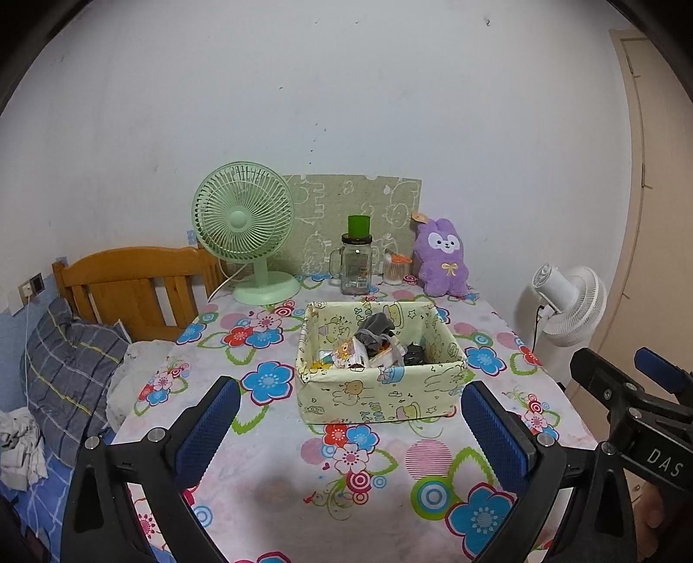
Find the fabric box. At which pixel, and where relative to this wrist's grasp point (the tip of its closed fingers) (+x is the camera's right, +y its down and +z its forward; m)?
(377, 401), offset (0.033, 0.078, 0.161)

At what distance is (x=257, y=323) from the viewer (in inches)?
20.70

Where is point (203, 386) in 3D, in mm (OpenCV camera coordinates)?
(-229, 131, 359)

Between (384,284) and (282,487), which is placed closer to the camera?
(282,487)

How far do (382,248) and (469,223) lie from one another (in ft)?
0.926

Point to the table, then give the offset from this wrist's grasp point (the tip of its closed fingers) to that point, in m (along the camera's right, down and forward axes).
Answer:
(303, 490), offset (-0.049, 0.166, 0.102)

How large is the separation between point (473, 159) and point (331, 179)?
1.367 ft

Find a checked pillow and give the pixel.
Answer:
[65, 368]

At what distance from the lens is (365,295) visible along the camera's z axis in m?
0.651

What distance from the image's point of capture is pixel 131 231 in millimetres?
644

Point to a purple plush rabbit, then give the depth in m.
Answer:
(442,259), 0.639 m

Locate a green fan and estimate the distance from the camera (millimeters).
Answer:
(245, 229), 474 millimeters

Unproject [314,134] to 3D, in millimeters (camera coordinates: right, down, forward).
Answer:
(-91, -438, 593)

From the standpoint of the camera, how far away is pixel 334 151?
0.618 metres

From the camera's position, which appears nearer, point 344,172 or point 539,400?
point 539,400

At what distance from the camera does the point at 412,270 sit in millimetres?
775

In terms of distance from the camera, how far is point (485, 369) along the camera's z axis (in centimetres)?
40.7

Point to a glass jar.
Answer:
[356, 263]

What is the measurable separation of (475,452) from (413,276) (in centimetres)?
56.1

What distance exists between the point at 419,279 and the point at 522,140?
584 millimetres

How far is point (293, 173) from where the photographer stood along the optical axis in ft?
2.092

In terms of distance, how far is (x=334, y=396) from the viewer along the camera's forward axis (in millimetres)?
281
